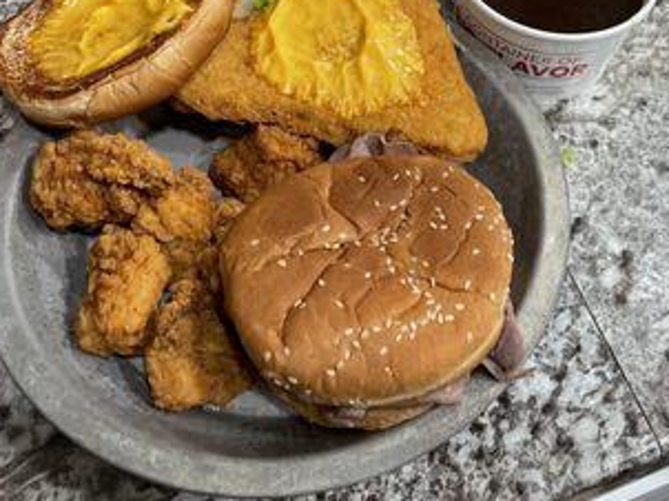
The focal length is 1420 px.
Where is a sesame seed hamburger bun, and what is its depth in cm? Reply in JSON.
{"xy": [368, 287], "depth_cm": 48.6}
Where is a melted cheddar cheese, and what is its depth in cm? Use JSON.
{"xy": [337, 43], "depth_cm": 56.3}
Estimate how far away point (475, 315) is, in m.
0.484
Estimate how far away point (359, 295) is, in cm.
48.4
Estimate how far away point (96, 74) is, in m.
0.536
